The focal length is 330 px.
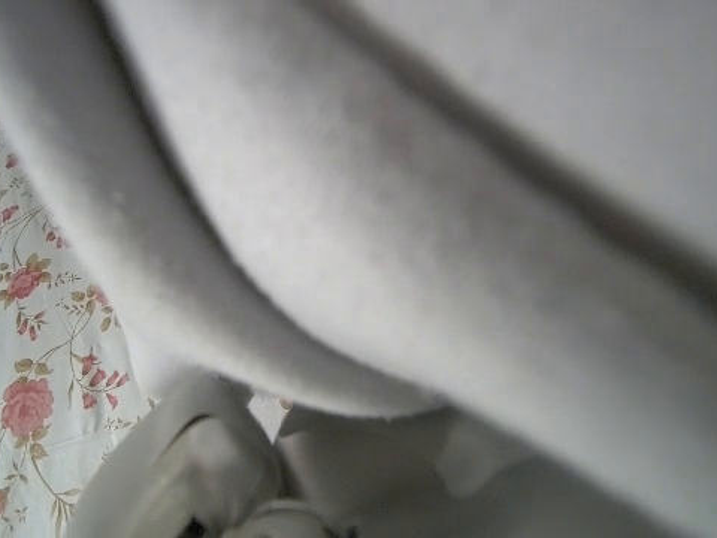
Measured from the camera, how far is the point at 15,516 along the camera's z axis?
1.306ft

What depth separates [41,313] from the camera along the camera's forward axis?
517mm

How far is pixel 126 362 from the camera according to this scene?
494mm

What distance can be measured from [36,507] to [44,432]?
9.3 cm

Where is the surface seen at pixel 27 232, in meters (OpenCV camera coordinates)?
(-0.671, -0.069, 0.582)

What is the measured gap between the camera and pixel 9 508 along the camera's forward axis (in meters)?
0.400

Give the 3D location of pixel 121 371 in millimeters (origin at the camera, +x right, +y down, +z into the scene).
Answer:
(-388, 154, 489)

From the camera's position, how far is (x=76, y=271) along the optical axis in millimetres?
555

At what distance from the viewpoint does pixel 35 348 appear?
49.1 centimetres

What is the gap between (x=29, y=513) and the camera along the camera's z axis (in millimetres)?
401

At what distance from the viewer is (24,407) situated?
453mm

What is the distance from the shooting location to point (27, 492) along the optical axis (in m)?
0.411

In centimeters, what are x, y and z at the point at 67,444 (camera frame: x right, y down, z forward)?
(-44.3, 24.7, 44.0)
